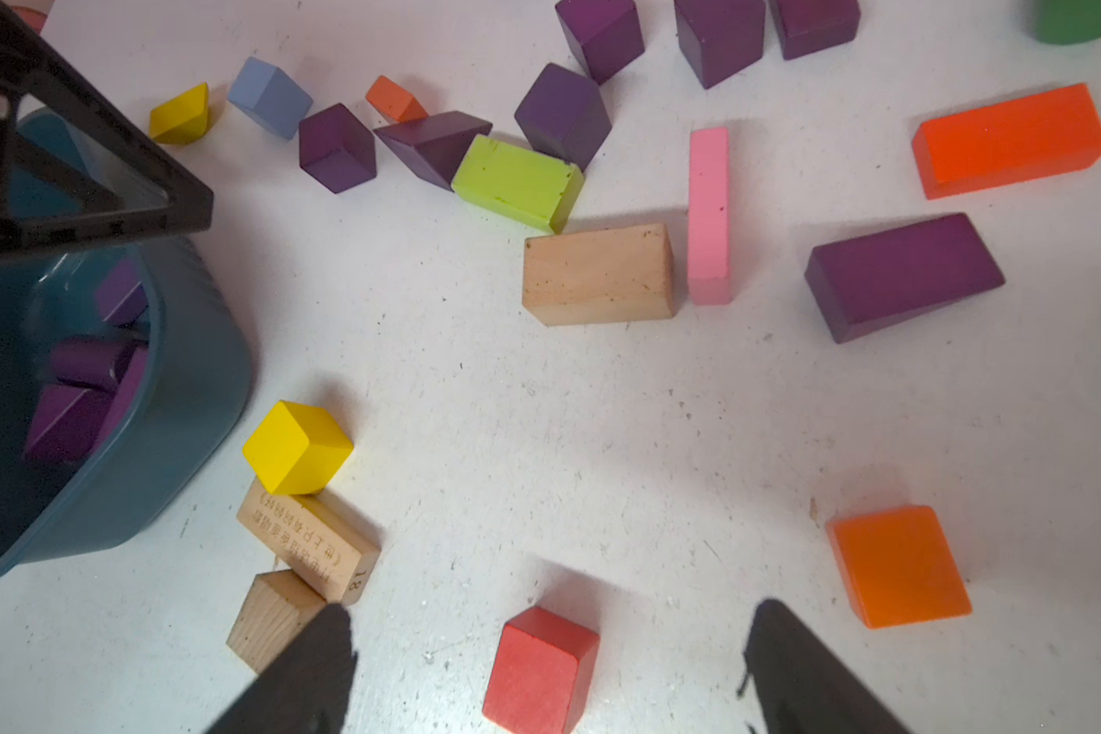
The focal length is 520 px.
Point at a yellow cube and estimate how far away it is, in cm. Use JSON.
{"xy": [296, 449], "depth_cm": 24.3}
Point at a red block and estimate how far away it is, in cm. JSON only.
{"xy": [546, 651], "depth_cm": 18.5}
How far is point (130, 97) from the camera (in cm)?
42.1
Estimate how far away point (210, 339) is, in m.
0.270
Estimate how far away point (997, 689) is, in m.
0.165
